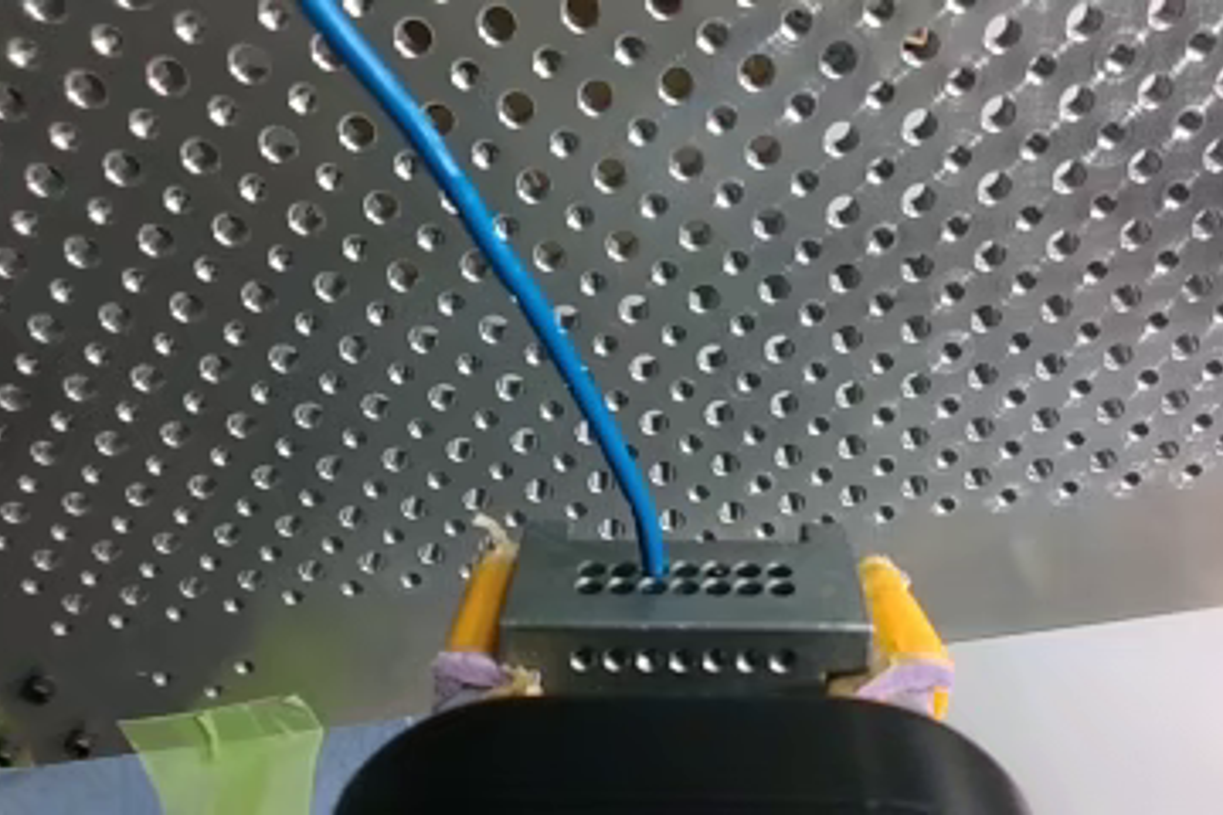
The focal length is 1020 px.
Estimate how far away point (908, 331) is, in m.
0.302
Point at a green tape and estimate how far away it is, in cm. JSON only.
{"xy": [225, 755], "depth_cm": 39.2}
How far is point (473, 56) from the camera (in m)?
0.247
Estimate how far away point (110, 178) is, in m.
0.259
